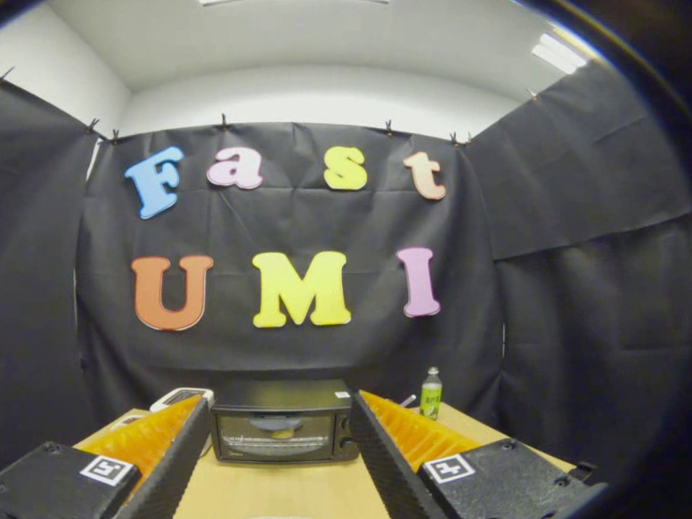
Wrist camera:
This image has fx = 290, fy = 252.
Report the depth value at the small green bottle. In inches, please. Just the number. 29.7
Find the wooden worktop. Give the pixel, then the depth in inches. x=284, y=495, 15.1 inches
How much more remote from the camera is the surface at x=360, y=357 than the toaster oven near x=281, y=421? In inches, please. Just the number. 19.4
